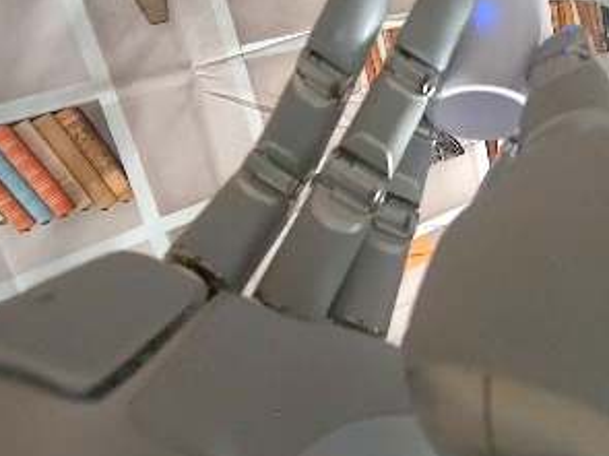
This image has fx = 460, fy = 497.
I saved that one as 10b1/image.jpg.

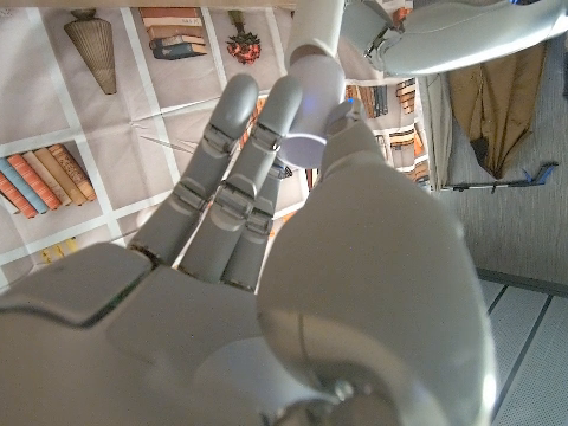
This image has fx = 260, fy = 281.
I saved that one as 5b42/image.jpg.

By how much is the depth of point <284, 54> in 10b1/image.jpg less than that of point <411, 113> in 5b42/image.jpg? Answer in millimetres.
420
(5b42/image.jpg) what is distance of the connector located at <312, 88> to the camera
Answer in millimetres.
131
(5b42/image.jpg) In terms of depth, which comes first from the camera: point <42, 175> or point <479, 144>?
point <42, 175>
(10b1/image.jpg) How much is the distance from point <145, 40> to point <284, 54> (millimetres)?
161
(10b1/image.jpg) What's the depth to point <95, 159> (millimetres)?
557
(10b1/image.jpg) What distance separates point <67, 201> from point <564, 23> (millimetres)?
828
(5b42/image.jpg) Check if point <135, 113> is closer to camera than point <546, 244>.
yep
